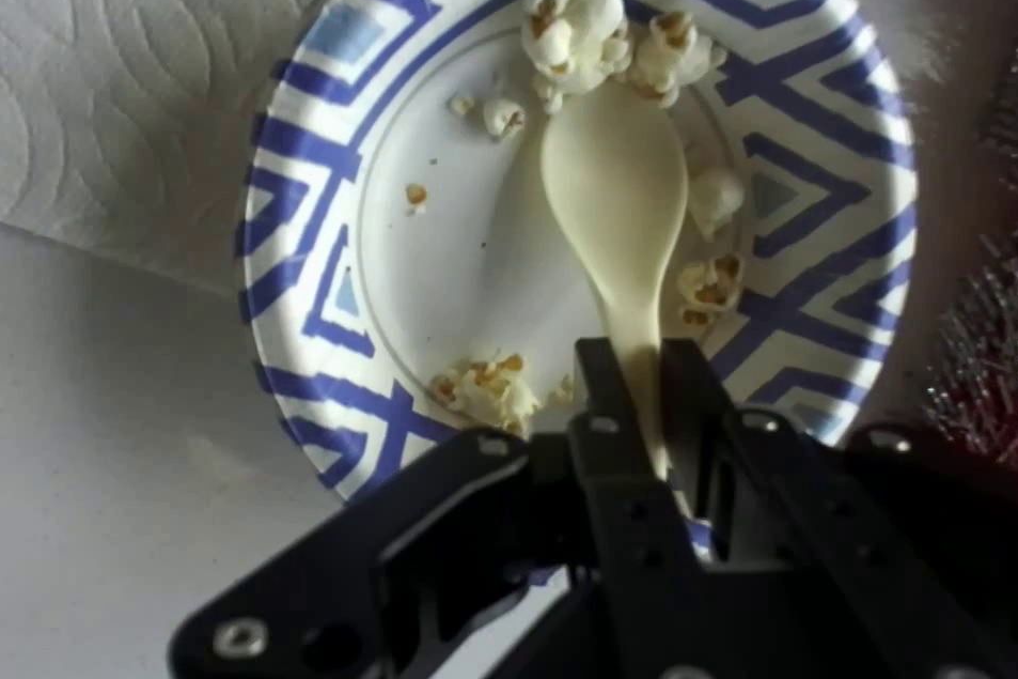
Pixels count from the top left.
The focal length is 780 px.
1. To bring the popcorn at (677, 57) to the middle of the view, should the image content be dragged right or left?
Left.
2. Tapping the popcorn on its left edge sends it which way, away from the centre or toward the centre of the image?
Away from the centre.
